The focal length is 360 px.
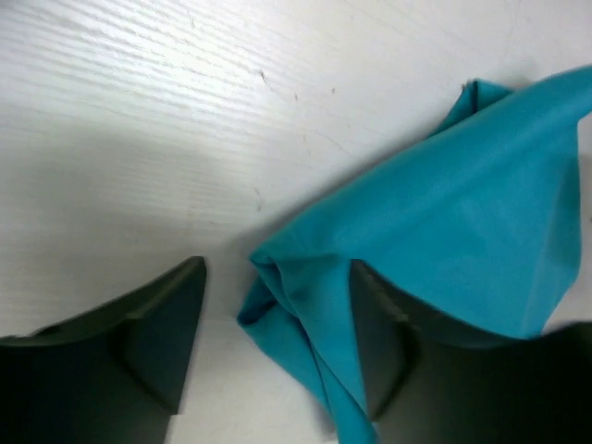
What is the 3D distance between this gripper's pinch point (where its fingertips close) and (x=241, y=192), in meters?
0.039

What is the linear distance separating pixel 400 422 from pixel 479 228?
16.7 cm

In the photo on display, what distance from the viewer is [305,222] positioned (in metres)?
0.155

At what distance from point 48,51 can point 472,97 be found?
0.680 feet

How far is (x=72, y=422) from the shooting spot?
65 millimetres

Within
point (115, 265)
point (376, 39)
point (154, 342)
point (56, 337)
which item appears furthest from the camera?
point (376, 39)

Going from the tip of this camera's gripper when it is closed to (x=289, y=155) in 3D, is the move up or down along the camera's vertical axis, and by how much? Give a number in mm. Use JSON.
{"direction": "up", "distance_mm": 50}

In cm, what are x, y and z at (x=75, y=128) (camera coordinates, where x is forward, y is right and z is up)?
(13.1, -7.8, 3.6)

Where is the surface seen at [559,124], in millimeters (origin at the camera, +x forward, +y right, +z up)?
(178, 134, 50)

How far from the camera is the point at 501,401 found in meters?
0.048

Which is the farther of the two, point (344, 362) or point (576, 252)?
point (576, 252)

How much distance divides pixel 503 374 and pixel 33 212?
15.1 centimetres

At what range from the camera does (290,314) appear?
0.184m

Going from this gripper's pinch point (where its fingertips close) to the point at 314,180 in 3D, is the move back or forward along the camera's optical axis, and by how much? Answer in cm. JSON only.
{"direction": "forward", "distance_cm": 3.1}

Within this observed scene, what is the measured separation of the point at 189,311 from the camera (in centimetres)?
12.7

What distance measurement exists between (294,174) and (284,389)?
0.126m

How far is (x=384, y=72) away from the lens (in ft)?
0.594

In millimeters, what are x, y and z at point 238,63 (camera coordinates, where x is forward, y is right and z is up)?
(150, -21, 67)

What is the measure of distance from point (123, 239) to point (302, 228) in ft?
0.244

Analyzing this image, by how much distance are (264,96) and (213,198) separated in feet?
0.163

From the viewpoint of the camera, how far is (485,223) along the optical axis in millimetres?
217

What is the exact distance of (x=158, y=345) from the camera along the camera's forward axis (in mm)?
99

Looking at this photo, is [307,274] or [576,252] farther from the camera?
[576,252]

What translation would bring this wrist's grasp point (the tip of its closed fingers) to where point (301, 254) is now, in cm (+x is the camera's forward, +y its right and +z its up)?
(0.4, 1.0, 0.4)

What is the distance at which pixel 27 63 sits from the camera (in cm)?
12.0

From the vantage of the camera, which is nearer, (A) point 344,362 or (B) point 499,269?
(A) point 344,362

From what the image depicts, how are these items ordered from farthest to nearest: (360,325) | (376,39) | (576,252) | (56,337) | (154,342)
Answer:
(576,252) → (376,39) → (360,325) → (154,342) → (56,337)
